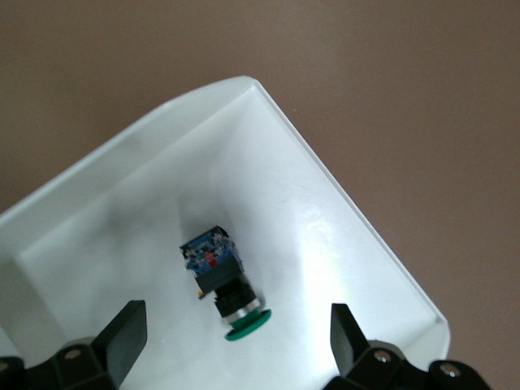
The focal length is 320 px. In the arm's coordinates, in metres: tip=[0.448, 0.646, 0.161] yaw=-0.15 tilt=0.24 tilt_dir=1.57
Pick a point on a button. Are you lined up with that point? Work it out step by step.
Button: pixel (221, 281)
Going straight down, the gripper lands at: (250, 288)
Error right in the picture ≈ -0.020 m
Error up in the picture ≈ 0.006 m
Picture right, in the arm's axes = (cos(yaw), sin(yaw)) = (cos(-0.15), sin(-0.15)) = (0.989, -0.149)
Picture up, in the arm's axes = (-sin(yaw), cos(yaw)) = (0.149, 0.989)
Move = error right × picture right + error up × picture up = -0.020 × (0.989, -0.149) + 0.006 × (0.149, 0.989) = (-0.019, 0.009) m
New position = tip + move = (0.448, 0.646) + (-0.019, 0.009) = (0.429, 0.655) m
Length of the move = √((-0.019)² + 0.009²) = 0.021 m
Lined up (within 0.02 m)? 0.021 ≥ 0.02, so no
